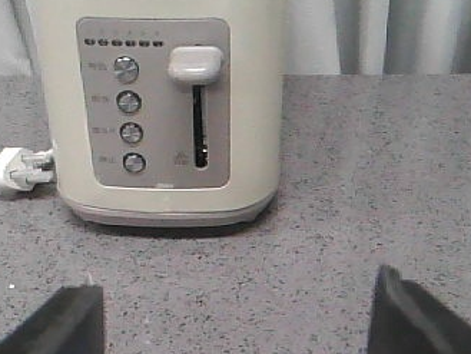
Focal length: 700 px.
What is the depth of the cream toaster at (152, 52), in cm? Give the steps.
Physical span: about 14.0 cm
Opposite edges: (39, 52), (284, 52)
Span in the image = 284 - 39 = 245 px
Depth = focal length * physical span / span in the image = 700 * 14.0 / 245 = 40.0 cm
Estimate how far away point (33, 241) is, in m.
0.461
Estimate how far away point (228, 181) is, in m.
0.436
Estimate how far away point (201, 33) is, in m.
0.378
